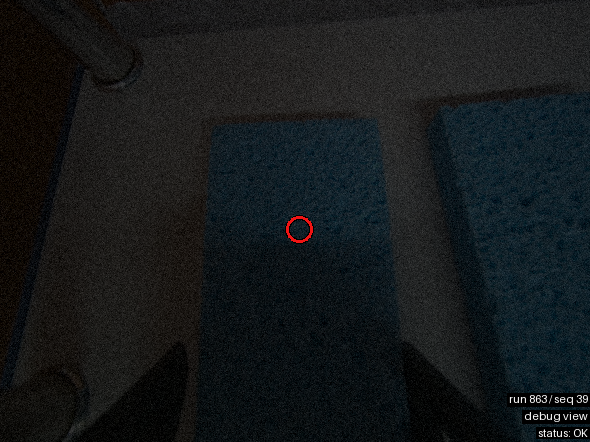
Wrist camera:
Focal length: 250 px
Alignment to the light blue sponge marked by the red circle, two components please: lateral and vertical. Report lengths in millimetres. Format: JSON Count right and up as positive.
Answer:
{"right_mm": 4, "up_mm": 38}
